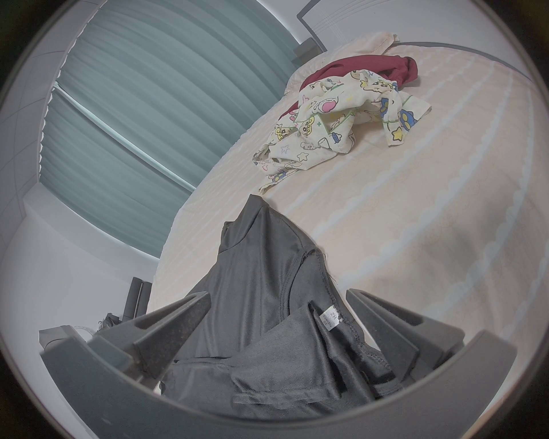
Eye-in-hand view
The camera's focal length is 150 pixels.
<question>How far away does the spot at (196, 215) sit from the point where this was shot, in centimeters?</question>
<answer>72.2 cm</answer>
<question>Determine the distance from the spot at (367, 235) to the spot at (196, 215). Give it in centimeters.</question>
<answer>76.6 cm</answer>
<question>Range to the spot at (367, 235), in centimeters?</question>
<answer>15.6 cm</answer>
<question>For this image, determine the depth of the spot at (236, 143). Give it in centimeters.</question>
<answer>99.6 cm</answer>
<question>Camera-to-spot at (159, 104) range, in centimeters?</question>
<answer>91.1 cm</answer>
<question>how far away is the spot at (159, 104) from the spot at (165, 292)
Give it in centimeters.</question>
<answer>151.9 cm</answer>
<question>Which object, the spot at (146, 237) or the spot at (271, 119), has more distance to the camera?</question>
<answer>the spot at (146, 237)</answer>
